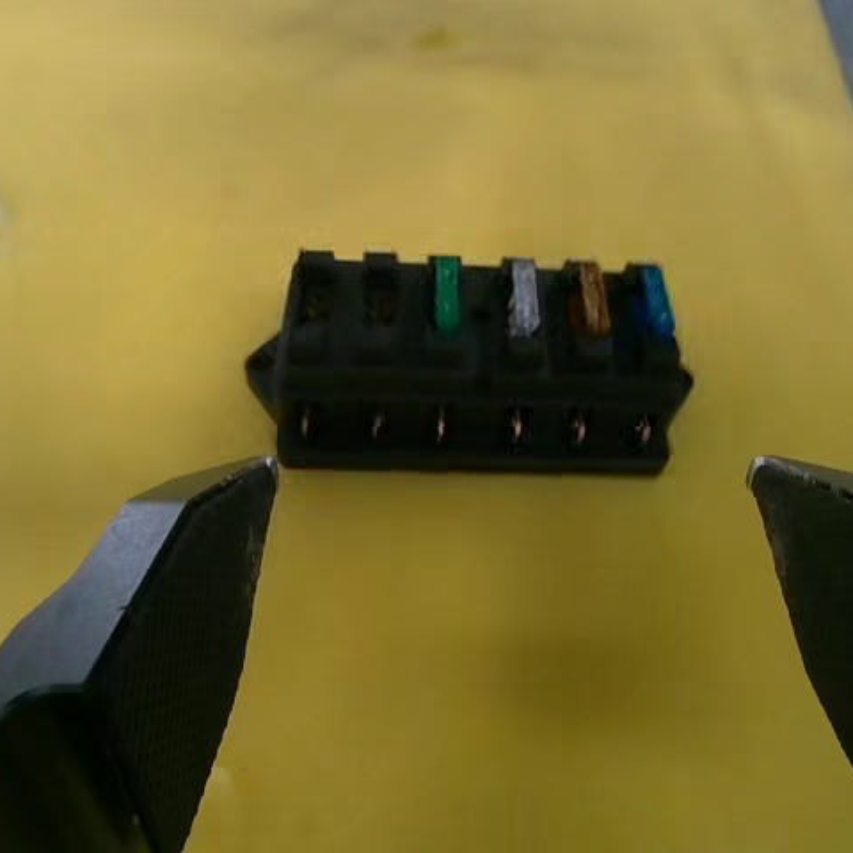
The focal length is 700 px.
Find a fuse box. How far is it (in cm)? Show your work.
Pixel: (473, 363)
Opposite edges: (249, 358), (683, 365)
Apparent size = √((683 - 249)² + (365 - 358)²) = 434 px
Physical size ≈ 10.5 cm
Distance = focal length × physical size / apparent size = 700 × 10.5 / 434 = 16.9 cm
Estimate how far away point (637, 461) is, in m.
0.169
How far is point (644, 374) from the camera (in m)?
0.158
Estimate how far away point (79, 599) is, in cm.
6.3
